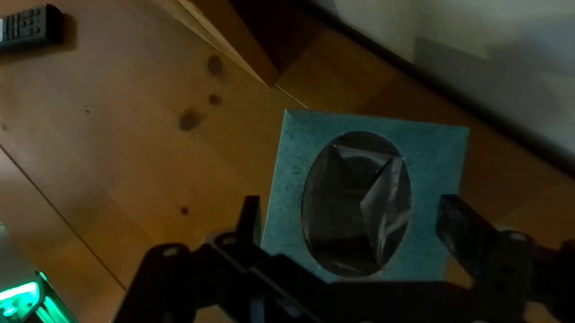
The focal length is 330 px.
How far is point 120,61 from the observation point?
0.428m

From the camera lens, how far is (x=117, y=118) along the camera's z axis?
42.4cm

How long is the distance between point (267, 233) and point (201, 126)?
0.211 meters

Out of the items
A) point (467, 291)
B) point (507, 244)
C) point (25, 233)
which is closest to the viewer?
point (467, 291)

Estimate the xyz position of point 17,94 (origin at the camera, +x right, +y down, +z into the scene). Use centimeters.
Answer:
(-39.5, -10.0, 47.9)

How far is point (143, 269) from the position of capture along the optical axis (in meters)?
0.099

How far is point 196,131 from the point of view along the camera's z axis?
0.389 metres

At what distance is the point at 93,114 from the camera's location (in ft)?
1.429

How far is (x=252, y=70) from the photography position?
1.058ft

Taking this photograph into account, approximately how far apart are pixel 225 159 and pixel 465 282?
0.272m

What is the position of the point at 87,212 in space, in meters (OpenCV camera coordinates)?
(-0.261, 0.064, 0.426)

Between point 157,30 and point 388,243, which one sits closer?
point 388,243

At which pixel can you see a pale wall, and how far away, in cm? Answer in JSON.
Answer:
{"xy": [503, 62], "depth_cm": 23.3}

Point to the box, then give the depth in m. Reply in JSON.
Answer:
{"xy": [431, 179], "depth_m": 0.195}

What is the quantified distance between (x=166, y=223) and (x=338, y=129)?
0.270 m

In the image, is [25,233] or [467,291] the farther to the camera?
[25,233]

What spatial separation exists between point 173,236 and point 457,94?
0.344m

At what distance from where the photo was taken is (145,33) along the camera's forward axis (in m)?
0.419

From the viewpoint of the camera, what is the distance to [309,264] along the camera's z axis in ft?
0.688
